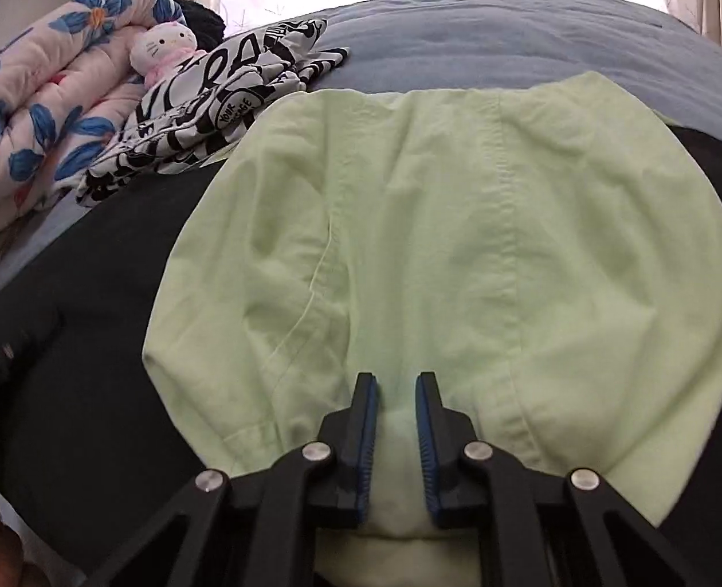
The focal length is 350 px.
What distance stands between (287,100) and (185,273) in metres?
0.14

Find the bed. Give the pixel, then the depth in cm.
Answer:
(509, 35), 33.5 cm

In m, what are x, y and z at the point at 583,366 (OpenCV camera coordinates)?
(0.067, 0.023, 0.090)

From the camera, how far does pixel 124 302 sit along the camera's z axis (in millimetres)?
176

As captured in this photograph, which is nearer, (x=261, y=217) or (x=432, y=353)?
(x=432, y=353)

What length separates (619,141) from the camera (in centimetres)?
12.9

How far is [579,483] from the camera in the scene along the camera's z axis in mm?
58

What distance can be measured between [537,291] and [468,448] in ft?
0.21

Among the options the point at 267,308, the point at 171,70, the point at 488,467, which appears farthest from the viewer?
the point at 171,70

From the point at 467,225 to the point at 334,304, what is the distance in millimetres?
60

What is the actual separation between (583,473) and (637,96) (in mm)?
340

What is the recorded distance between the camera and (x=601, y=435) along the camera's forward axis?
7.8 cm

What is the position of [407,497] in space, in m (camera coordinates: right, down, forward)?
(0.012, 0.057, 0.086)

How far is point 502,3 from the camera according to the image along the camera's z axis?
0.47 metres

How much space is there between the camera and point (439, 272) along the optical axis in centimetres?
12.7

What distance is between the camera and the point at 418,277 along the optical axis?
130mm

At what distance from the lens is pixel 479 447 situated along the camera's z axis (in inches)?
2.92

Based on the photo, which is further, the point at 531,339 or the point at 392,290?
the point at 392,290
